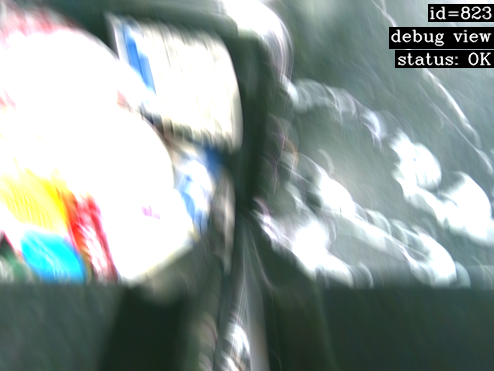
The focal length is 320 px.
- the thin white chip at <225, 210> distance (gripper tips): 2.1 cm.
